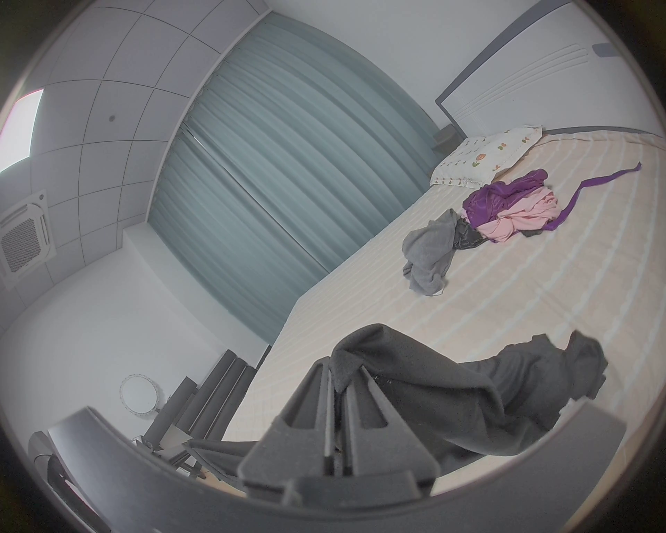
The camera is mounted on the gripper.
<question>Checking: how far is pixel (x=182, y=334) from my camera right now, in metres?</question>
<answer>1.97</answer>
<question>Which is closer to where the photo was taken from, pixel (x=327, y=228) or pixel (x=391, y=182)?</question>
<answer>pixel (x=391, y=182)</answer>
<question>Are the camera and pixel (x=241, y=245) separated by more than 0.8 metres?</question>
<answer>yep</answer>
